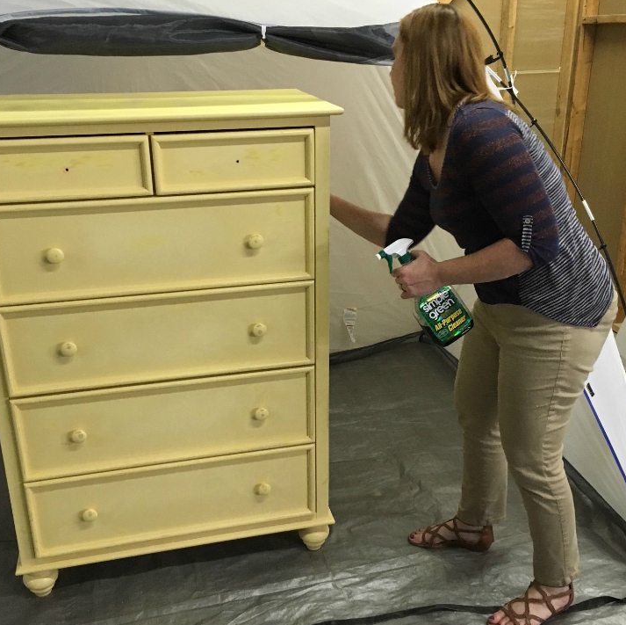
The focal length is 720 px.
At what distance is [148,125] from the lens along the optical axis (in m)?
1.38

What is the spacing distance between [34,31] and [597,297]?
4.84 ft

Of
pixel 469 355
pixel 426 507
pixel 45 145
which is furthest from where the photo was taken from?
pixel 426 507

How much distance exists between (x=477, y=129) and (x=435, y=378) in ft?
5.01

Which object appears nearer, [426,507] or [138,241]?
[138,241]

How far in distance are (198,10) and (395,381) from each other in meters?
1.40

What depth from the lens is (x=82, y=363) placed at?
150 centimetres

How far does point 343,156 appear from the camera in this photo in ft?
8.22

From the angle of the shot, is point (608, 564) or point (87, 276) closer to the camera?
point (87, 276)

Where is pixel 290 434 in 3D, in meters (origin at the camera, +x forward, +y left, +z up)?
(1.68, 0.05, -0.29)

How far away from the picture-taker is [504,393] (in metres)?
1.43

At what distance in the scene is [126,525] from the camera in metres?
1.65

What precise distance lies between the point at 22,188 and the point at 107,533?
796 mm

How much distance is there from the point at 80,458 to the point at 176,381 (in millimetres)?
271

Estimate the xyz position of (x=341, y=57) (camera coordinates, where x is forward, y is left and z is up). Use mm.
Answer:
(2044, -82, 722)

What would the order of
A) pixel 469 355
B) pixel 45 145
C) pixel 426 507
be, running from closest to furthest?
pixel 45 145 → pixel 469 355 → pixel 426 507

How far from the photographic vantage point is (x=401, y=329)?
288cm

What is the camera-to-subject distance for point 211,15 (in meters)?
1.91

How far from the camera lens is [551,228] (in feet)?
4.07

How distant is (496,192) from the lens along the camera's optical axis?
47.8 inches

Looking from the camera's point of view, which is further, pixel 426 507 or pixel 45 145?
pixel 426 507

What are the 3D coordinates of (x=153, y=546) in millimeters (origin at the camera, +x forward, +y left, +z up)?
(1675, 372, -544)

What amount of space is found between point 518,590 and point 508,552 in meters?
0.13
